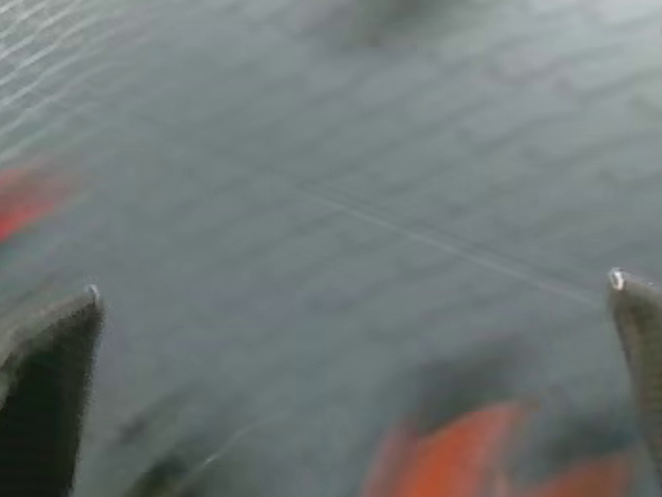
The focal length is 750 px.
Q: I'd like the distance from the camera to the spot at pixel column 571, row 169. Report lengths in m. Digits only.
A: 0.235
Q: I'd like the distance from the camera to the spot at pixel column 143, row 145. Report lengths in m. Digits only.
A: 0.318
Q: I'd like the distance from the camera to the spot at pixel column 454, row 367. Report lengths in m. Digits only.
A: 0.229
